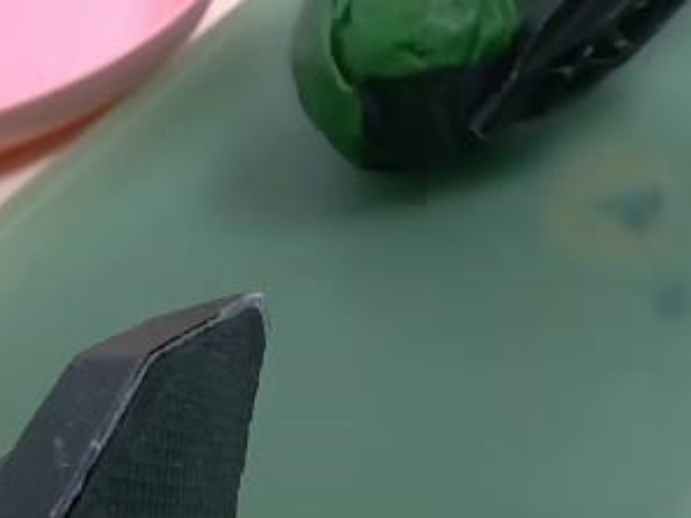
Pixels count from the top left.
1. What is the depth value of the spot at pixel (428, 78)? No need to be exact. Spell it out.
two hundred nine millimetres
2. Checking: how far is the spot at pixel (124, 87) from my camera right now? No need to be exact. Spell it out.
two hundred eighty-three millimetres
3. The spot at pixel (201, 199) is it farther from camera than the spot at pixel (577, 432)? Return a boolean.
true
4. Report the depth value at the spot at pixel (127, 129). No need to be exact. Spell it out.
two hundred seventy-five millimetres
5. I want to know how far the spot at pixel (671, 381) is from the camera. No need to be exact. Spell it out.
one hundred eighty-seven millimetres
